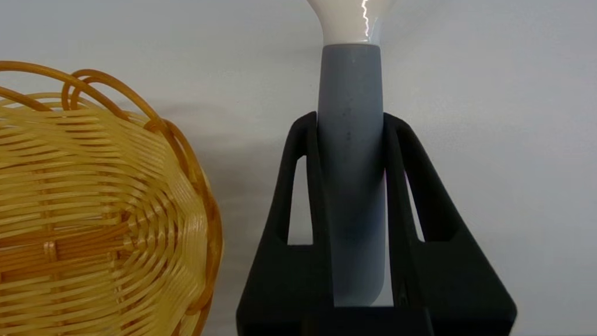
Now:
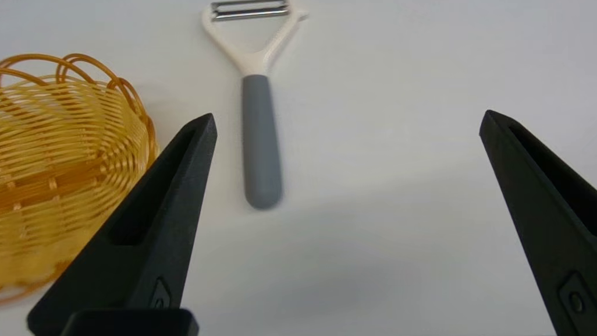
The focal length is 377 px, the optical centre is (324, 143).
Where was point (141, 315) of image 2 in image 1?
on the gripper
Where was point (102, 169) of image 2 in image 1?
[126, 242]
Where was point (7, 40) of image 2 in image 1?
[6, 11]
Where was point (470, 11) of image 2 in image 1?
out of view
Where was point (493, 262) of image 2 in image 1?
out of view
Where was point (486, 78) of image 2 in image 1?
out of view
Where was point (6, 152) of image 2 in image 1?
out of view
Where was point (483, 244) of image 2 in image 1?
out of view
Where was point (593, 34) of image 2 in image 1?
out of view
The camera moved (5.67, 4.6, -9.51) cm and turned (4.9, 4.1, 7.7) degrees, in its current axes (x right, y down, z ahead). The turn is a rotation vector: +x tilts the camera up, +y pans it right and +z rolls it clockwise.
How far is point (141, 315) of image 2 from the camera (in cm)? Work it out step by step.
In image 1: it moves with the camera, so can't triangulate
Depth ≈ 6.0 cm
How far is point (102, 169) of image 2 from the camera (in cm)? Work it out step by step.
In image 1: (126, 242)
Lens distortion: small
With the camera's turn undone = (126, 242) rotated by (-4.9, -4.1, -7.7) degrees = (102, 312)
Shift in y = 312 - 169 = 143 px
Pixels from centre = 312 - 143 = 169 px
Depth = (focal length × move down - pixels from centre × move ahead) / shift = (377 × 4.6 - 169 × (-9.51)) / 143 = (1734.2 - (-1607.19)) / 143 = 3341.39 / 143 = 23.4 cm
